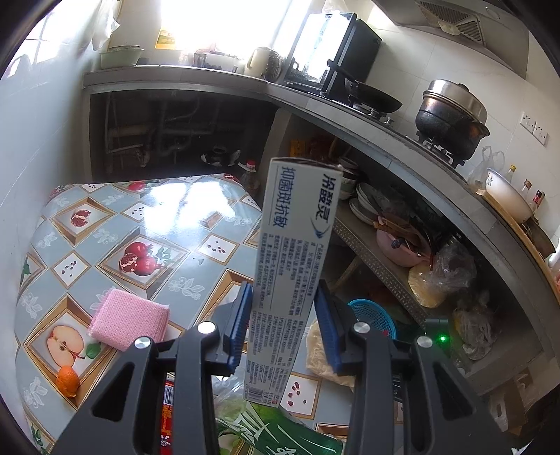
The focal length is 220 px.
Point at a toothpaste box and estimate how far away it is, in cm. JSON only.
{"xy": [302, 188], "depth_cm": 8.8}
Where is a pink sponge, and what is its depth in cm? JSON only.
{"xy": [125, 316], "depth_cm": 20.1}
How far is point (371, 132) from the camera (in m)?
0.554
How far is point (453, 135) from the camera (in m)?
0.461
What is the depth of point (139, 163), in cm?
115.2
